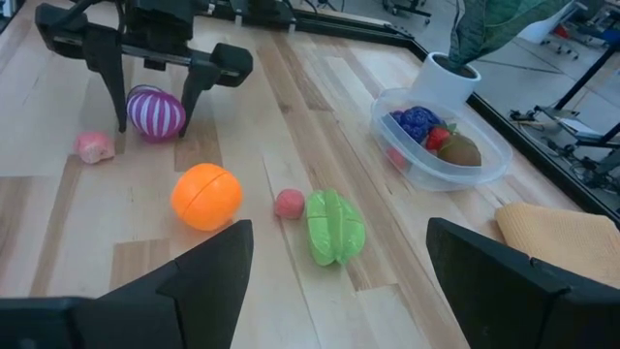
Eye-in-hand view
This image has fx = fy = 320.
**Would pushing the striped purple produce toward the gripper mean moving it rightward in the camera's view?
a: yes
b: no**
a

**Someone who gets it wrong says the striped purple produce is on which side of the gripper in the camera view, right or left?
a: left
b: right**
b

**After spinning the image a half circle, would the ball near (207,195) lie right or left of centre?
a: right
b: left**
a

